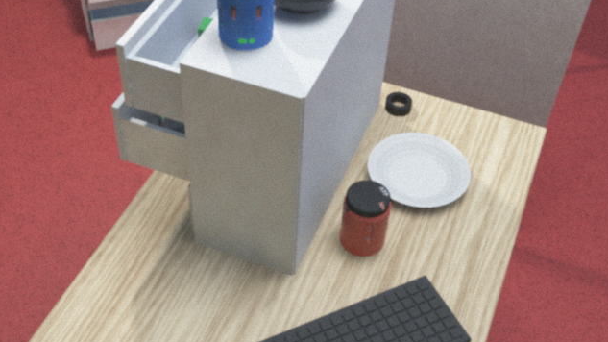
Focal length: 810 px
The distance from the surface at column 347, row 176 to the can at column 245, row 0 is 51 centimetres.
From the camera's viewpoint, the closer of the can at column 245, row 0 and the surface at column 487, row 299 is the can at column 245, row 0.
The distance from the camera to the surface at column 366, row 187 is 128 centimetres.
The scene depth at the surface at column 414, row 287 is 127 centimetres.
Relative to the camera, the surface at column 372, row 119 sits at a depth of 156 centimetres.
Relative to the camera, the surface at column 133, row 41 sits at a depth of 112 centimetres.
